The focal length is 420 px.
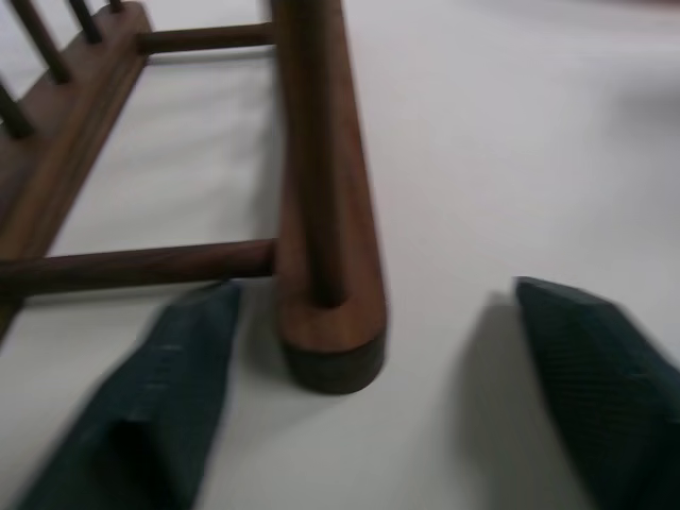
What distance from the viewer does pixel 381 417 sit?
0.284 ft

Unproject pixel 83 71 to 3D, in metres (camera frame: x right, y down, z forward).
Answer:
(-0.103, -0.074, 0.166)

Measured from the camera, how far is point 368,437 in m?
0.084

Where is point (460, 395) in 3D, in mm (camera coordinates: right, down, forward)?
(26, 30, 89)

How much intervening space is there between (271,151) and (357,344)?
0.090 metres

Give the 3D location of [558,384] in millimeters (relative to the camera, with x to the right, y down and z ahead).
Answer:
(42, 25, 81)

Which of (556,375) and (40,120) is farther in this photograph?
(40,120)

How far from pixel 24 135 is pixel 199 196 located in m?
0.063

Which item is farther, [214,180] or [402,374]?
[214,180]

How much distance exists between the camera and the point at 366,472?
0.080 metres

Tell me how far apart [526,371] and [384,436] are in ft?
0.118

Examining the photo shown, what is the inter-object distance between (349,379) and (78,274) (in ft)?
0.237

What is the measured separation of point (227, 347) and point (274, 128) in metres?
0.095

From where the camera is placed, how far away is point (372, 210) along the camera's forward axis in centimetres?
10.3

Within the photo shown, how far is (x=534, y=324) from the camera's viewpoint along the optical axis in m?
0.091

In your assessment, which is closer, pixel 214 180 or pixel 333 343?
pixel 333 343

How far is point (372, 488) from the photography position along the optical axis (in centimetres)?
7.8

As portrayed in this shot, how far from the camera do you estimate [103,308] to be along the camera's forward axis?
10.6 cm

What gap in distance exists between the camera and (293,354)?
85mm

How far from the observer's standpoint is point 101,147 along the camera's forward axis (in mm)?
158
